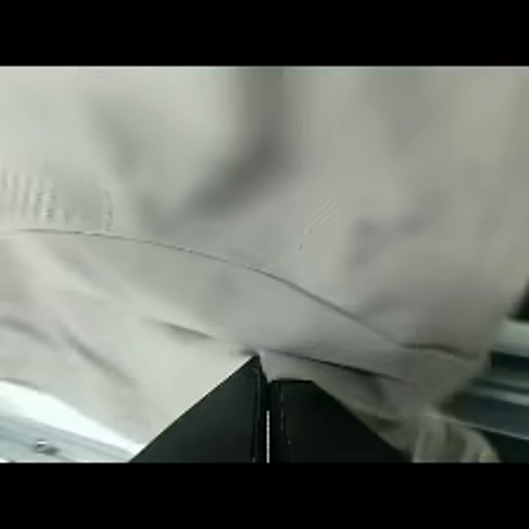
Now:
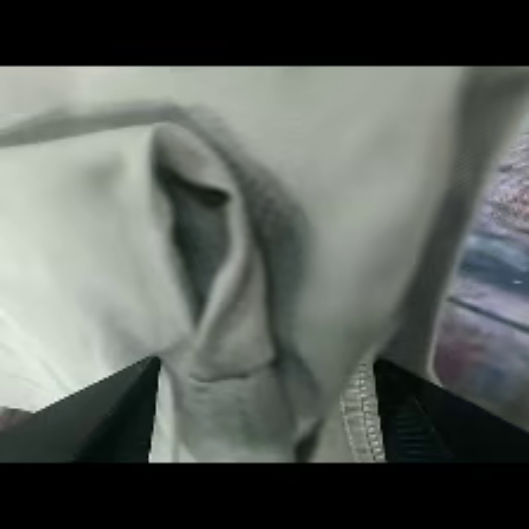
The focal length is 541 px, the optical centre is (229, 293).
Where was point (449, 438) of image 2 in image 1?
on the gripper
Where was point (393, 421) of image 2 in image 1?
on the gripper
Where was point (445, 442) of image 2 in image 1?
on the gripper
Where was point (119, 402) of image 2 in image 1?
on the gripper
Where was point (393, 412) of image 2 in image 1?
on the gripper
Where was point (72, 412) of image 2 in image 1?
on the gripper
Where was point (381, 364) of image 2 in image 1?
on the gripper
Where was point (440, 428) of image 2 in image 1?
on the gripper
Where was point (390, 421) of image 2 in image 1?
on the gripper
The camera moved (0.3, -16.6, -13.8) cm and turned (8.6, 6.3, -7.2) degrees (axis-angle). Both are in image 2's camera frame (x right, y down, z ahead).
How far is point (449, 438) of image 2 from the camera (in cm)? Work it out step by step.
Same point in image 1: it moves with the camera, so can't triangulate
Estimated depth: about 11.7 cm
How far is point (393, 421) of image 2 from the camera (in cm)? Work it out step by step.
Same point in image 1: it moves with the camera, so can't triangulate
Estimated depth: about 15.0 cm
